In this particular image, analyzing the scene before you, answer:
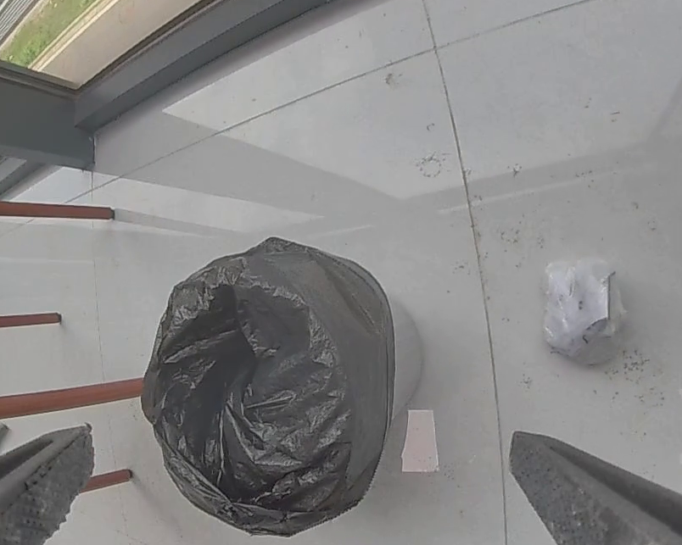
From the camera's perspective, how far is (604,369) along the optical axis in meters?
0.446

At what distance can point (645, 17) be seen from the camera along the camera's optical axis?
401 millimetres

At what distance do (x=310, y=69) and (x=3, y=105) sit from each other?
2.099 ft

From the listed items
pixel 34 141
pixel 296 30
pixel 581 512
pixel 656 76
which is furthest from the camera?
pixel 34 141

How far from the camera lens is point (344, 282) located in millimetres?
387

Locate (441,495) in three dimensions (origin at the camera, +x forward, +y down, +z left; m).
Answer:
(0.533, 0.284, -0.130)

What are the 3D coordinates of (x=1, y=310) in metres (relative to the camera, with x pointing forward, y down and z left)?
(1.189, 0.147, 1.089)

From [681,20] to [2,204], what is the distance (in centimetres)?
103.8

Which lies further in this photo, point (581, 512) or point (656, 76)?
point (656, 76)

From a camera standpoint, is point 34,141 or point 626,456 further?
point 34,141

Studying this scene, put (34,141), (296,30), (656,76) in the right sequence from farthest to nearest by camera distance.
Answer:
(34,141)
(296,30)
(656,76)

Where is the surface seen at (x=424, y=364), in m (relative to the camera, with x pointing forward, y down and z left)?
(0.544, 0.115, -0.104)

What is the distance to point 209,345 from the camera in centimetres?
41.9

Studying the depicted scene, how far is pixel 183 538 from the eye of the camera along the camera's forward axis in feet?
2.517

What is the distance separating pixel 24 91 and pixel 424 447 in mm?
989

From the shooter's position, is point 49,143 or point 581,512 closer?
point 581,512

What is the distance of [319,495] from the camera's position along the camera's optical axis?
335 millimetres

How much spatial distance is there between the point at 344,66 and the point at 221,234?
0.328 metres

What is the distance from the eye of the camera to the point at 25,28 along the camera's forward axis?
0.650 metres

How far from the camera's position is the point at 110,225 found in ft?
2.823

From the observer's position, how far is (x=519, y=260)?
1.604ft

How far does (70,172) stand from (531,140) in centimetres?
101.2

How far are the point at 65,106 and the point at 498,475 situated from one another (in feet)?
3.480
